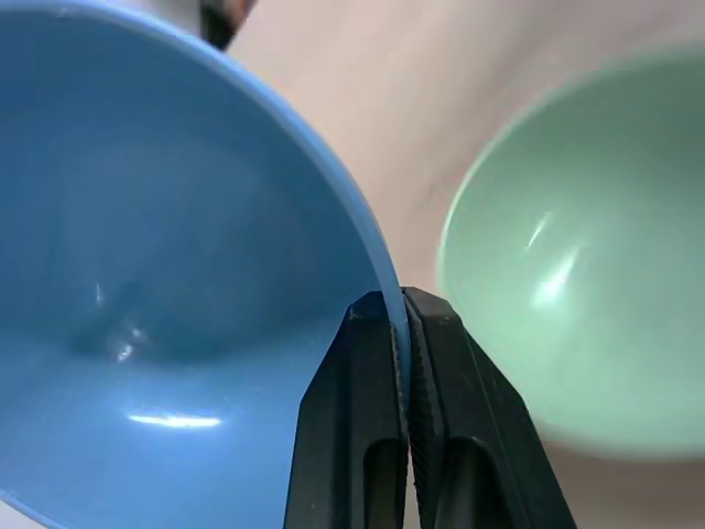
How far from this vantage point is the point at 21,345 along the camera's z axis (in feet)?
0.457

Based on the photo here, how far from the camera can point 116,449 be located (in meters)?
0.140

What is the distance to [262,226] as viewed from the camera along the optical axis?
0.110 metres

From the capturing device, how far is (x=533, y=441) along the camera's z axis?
0.061 m

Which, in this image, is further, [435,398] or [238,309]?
[238,309]

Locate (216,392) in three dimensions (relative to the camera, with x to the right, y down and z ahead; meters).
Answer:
(-0.043, 0.041, 0.138)

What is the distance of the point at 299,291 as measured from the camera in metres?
0.114

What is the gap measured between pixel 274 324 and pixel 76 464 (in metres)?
0.084

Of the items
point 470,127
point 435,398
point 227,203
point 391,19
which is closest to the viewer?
point 435,398

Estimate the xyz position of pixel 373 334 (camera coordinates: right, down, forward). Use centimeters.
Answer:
(0.4, 1.1, 7.3)

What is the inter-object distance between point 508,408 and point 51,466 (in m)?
0.147

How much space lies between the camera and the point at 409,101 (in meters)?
0.312

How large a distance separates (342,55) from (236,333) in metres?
0.335

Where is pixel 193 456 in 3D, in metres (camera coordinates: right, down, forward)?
(-0.050, 0.060, 0.136)

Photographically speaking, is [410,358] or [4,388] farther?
[4,388]

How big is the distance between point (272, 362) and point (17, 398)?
0.292 feet

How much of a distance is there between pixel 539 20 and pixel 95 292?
0.864ft

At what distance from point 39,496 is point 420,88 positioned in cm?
30.0

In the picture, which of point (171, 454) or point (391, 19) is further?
point (391, 19)

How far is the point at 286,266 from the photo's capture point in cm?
11.2

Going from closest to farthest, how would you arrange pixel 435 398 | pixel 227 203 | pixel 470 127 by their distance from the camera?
pixel 435 398 < pixel 227 203 < pixel 470 127

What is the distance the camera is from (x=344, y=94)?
0.374m

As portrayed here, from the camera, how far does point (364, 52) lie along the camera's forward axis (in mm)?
366
